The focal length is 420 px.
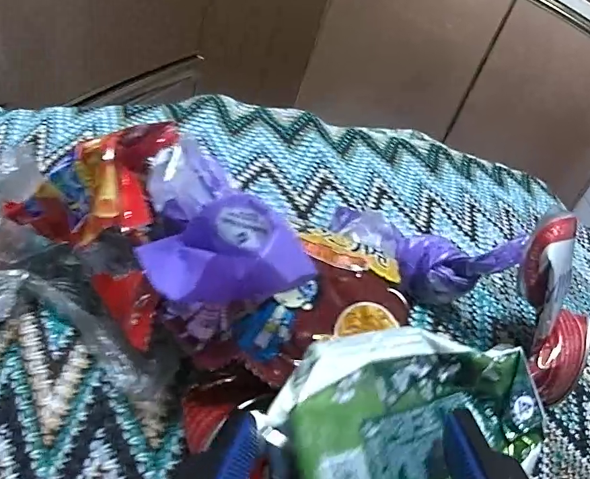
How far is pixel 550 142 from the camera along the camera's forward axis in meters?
0.978

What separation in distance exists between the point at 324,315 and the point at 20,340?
0.126 meters

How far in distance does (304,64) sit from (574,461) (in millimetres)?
1134

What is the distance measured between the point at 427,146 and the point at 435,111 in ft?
2.634

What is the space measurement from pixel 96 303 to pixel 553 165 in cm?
120.2

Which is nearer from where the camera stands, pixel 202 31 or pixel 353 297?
pixel 353 297

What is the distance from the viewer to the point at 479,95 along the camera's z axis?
3.273 feet

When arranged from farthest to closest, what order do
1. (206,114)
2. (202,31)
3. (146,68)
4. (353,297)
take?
(202,31), (146,68), (206,114), (353,297)

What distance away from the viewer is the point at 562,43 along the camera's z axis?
0.822 m

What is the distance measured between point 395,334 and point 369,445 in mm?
37

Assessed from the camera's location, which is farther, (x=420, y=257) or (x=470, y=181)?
(x=470, y=181)

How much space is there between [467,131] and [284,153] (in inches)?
37.10

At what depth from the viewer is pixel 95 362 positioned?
5.65 inches

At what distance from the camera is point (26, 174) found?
15.5 centimetres

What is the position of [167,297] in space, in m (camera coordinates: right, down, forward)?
(-0.039, 0.016, 0.122)

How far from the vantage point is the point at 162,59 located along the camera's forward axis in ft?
1.673

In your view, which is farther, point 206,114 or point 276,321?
point 206,114

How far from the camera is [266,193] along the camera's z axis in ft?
0.836

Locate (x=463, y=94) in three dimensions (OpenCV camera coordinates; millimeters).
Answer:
(440, -411, 1013)

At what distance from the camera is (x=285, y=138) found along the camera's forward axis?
1.022 feet

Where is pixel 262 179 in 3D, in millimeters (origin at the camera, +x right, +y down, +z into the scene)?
(-21, -38, 264)

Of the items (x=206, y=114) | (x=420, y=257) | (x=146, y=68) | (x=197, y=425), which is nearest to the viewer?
(x=197, y=425)

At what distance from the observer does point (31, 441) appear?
4.41 inches
